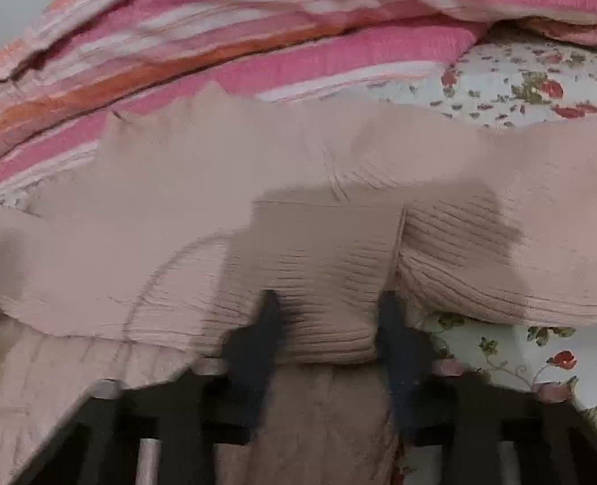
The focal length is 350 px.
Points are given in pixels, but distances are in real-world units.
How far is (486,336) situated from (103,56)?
1.423ft

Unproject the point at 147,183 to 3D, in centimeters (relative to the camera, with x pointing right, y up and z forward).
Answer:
(-10.9, 4.1, 23.3)

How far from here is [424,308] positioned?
4.58 inches

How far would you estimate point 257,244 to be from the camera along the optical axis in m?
0.157

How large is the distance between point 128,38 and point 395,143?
1.026 feet

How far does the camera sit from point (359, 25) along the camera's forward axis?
27.0cm

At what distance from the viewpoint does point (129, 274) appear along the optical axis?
0.566 feet

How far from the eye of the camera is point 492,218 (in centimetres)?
12.1

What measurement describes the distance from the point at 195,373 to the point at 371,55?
268 millimetres

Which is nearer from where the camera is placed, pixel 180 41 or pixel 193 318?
pixel 193 318

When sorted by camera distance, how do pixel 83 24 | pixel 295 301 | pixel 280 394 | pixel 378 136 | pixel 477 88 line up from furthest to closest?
pixel 83 24 > pixel 477 88 > pixel 378 136 > pixel 295 301 > pixel 280 394

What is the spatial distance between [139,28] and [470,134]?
0.332 metres

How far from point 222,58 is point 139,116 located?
0.336 feet

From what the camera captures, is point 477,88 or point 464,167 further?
point 477,88

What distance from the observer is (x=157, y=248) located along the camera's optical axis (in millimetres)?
180

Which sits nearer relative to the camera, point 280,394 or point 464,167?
point 280,394

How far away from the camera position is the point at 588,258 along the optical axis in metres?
0.094

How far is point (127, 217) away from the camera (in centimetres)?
21.3

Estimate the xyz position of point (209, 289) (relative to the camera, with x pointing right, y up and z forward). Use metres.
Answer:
(-0.038, -0.020, 0.147)

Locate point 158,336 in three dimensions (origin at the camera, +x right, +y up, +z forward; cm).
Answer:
(-5.9, -4.0, 13.5)

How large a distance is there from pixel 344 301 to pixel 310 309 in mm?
12

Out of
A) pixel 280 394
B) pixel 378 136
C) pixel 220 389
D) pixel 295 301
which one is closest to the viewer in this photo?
pixel 220 389

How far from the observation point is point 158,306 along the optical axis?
14.9cm
